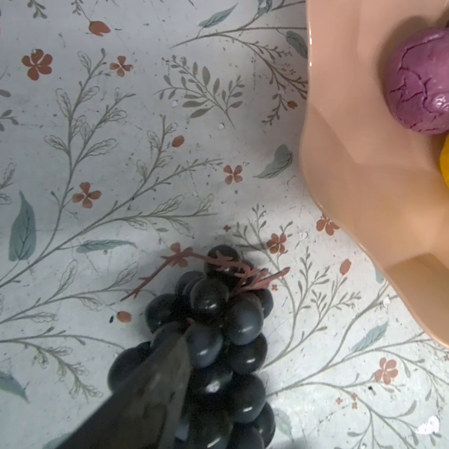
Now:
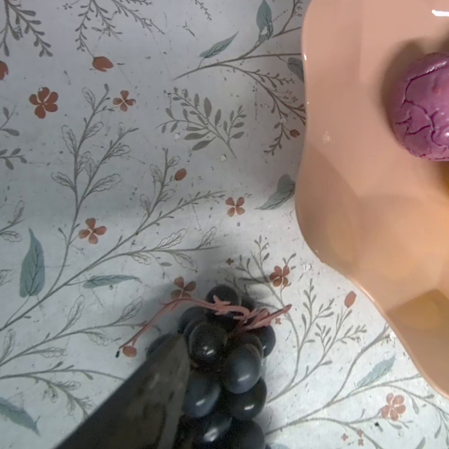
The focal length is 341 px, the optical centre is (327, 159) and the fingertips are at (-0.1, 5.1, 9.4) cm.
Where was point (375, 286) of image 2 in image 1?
[373, 246]
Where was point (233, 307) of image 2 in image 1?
[235, 263]
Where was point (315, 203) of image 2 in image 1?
[318, 167]
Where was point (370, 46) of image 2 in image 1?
[368, 20]
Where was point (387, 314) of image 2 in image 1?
[385, 271]
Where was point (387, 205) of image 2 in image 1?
[383, 174]
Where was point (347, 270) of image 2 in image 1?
[349, 230]
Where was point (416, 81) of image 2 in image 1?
[413, 50]
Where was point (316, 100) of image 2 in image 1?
[318, 68]
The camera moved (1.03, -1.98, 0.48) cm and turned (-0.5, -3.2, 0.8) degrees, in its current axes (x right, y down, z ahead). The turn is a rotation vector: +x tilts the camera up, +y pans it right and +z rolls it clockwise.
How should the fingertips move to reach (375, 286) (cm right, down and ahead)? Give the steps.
Same point in image 1: (373, 246)
Lens distortion: small
Without the rotation = (373, 246) rotated by (0.5, 3.2, -0.8) degrees = (394, 243)
Parallax in y = 243 - 286 = -43 px
Pixels from centre = 243 - 159 = 84 px
Depth = (focal length · move down - pixels from centre · move ahead) / parallax = (341 · (-1.98) - 84 · 0.48) / (-43) = (-675.18 - 40.32) / (-43) = -715.5 / (-43) = 16.6 cm
Right of the camera ≈ 2.3 cm
Down from the camera ≈ 5.8 cm
Offset = (right, down, depth) - fingertips = (2.3, 5.8, 16.6) - (-0.1, 5.1, 9.4) = (2.4, 0.7, 7.2) cm
Between the fingers? no
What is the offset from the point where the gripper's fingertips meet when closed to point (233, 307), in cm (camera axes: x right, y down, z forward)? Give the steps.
Same point in image 1: (235, 263)
Lens distortion: small
Without the rotation = (235, 263) rotated by (0.5, 3.2, -0.8) degrees = (257, 260)
Parallax in y = 260 - 307 = -47 px
Pixels from centre = 260 - 159 = 101 px
Depth = (focal length · move down - pixels from centre · move ahead) / parallax = (341 · (-1.98) - 101 · 0.48) / (-47) = (-675.18 - 48.48) / (-47) = -723.66 / (-47) = 15.4 cm
Right of the camera ≈ -4.2 cm
Down from the camera ≈ 6.3 cm
Offset = (right, down, depth) - fingertips = (-4.2, 6.3, 15.4) - (-0.1, 5.1, 9.4) = (-4.1, 1.2, 6.0) cm
Between the fingers? no
